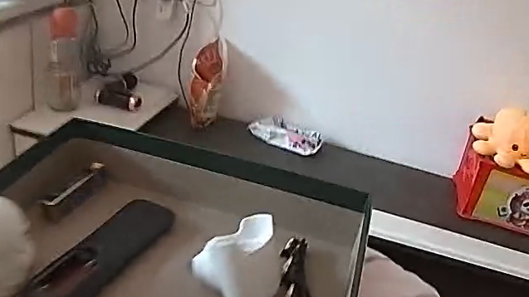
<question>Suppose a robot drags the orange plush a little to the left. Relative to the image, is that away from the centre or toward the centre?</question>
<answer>toward the centre</answer>
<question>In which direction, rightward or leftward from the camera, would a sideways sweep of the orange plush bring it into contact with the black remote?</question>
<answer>leftward</answer>
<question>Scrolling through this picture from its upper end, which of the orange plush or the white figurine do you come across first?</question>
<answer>the orange plush</answer>
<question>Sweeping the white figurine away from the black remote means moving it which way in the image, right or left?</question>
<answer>right</answer>
